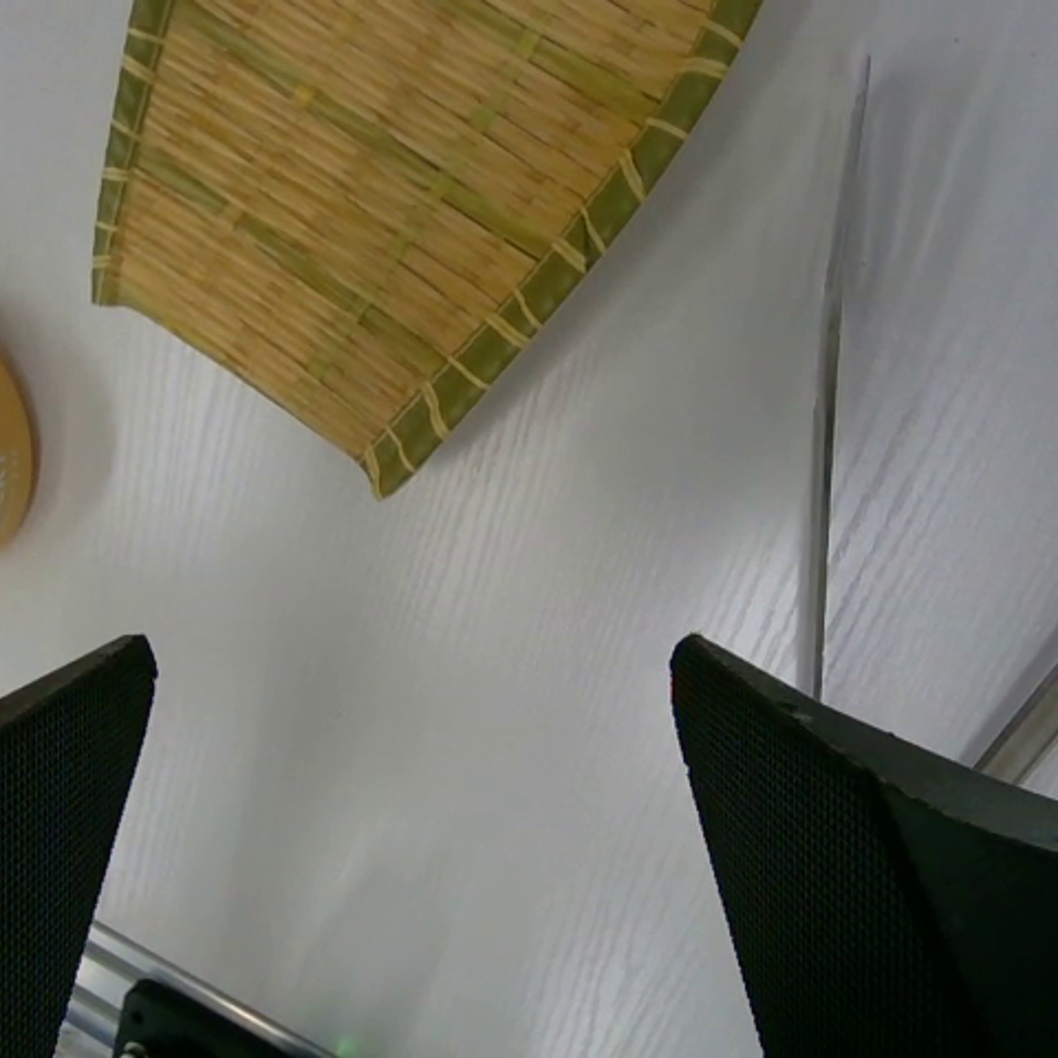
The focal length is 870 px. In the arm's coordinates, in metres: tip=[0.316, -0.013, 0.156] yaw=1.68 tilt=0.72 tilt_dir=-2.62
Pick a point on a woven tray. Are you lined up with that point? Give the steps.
Woven tray: at (355, 197)
Going straight down, the gripper lands at: (556, 507)
Offset right in the image ≈ -0.063 m
Offset up in the image ≈ 0.096 m
Image right, in the arm's axes = (cos(yaw), sin(yaw)) = (cos(1.68), sin(1.68)) = (-0.109, 0.994)
Image up, in the arm's axes = (-sin(yaw), cos(yaw)) = (-0.994, -0.109)
Move = offset right × image right + offset up × image up = -0.063 × (-0.109, 0.994) + 0.096 × (-0.994, -0.109) = (-0.089, -0.073) m
Target = tip + move = (0.316, -0.013) + (-0.089, -0.073) = (0.227, -0.086) m
Distance to move = √((-0.089)² + (-0.073)²) = 0.115 m
Lined up (within 0.02 m)? 0.115 ≥ 0.02, so no
